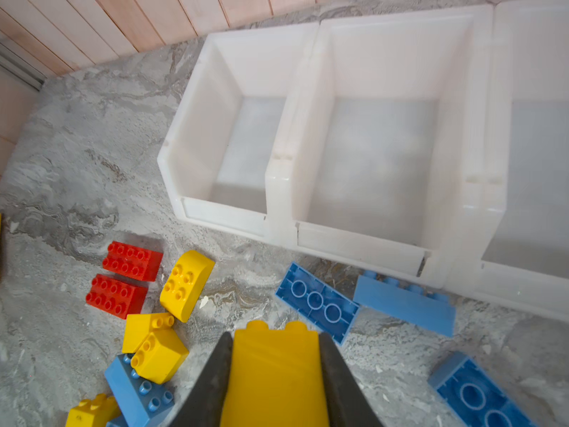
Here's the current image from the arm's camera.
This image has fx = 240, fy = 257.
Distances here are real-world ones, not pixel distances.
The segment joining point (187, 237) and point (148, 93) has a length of 25.4 cm.
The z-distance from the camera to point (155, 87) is 37.2 cm.
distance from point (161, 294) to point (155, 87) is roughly 30.9 cm
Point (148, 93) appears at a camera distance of 37.3 cm.
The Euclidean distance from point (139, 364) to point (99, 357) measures 9.3 cm.
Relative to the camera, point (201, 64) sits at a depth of 23.6 cm.
